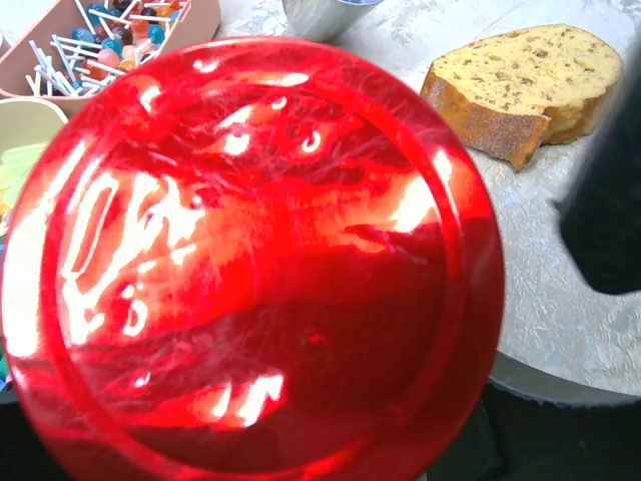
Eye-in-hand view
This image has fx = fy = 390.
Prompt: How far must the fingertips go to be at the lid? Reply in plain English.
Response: The lid lies roughly 4.0 in from the fingertips.

